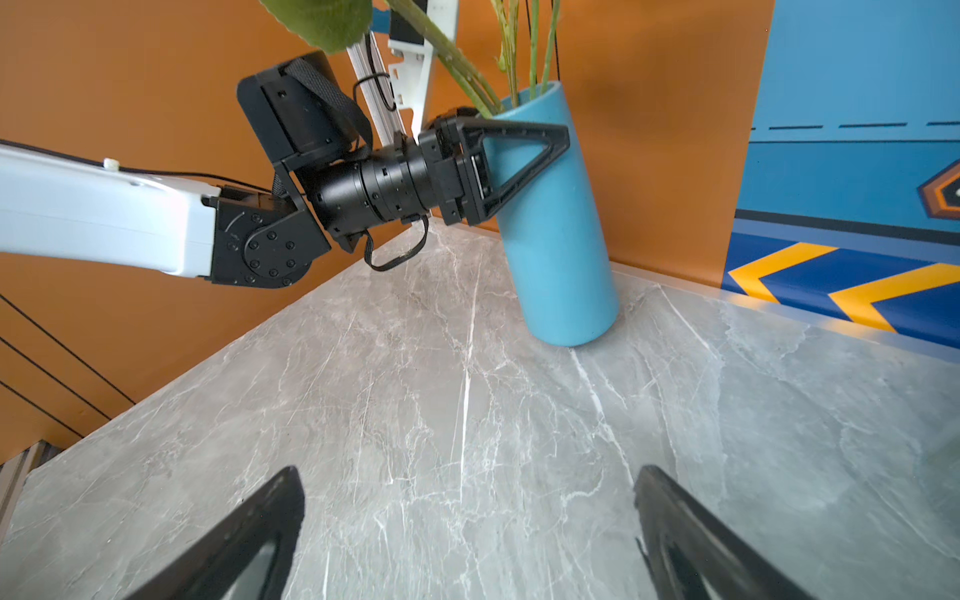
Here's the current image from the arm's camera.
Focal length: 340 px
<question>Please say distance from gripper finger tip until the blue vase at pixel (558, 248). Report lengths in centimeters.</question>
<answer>Around 22.7 cm.</answer>
